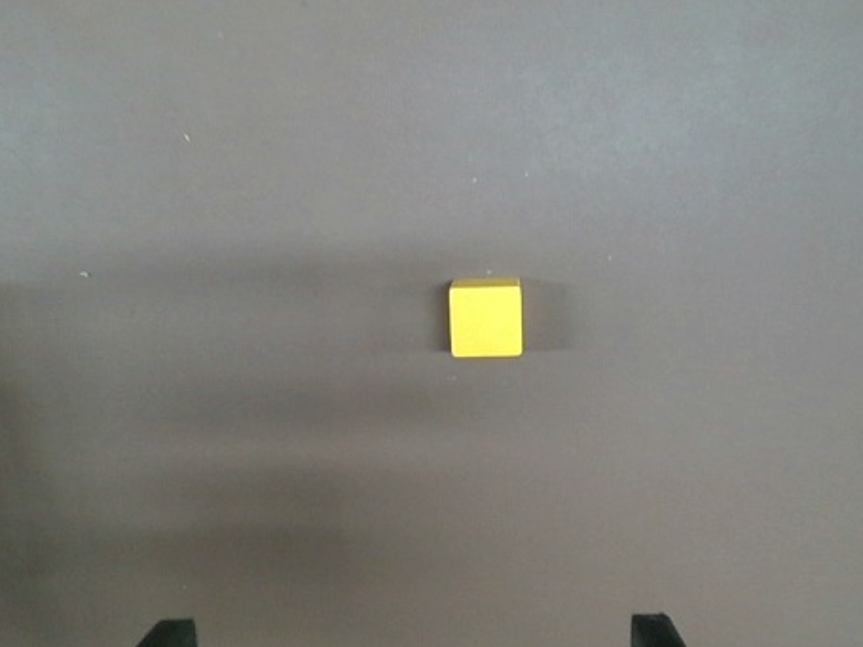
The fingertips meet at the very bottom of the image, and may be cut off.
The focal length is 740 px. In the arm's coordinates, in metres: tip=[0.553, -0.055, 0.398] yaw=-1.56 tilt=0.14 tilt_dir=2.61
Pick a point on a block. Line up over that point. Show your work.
Block: at (486, 306)
Spot straight below the gripper: (480, 325)
Offset right in the picture ~ 0.004 m
Offset up in the picture ~ 0.013 m
Picture right, in the arm's axes = (cos(yaw), sin(yaw)) = (cos(-1.56), sin(-1.56)) = (0.011, -1.000)
Picture up, in the arm's axes = (-sin(yaw), cos(yaw)) = (1.000, 0.011)
Move = offset right * picture right + offset up * picture up = 0.004 * (0.011, -1.000) + 0.013 * (1.000, 0.011) = (0.013, -0.004) m
New position = tip + move = (0.553, -0.055) + (0.013, -0.004) = (0.566, -0.059) m
Distance to move = sqrt(0.013**2 + (-0.004)**2) = 0.014 m
Lined up already (within 0.02 m)? 0.014 < 0.02, so yes
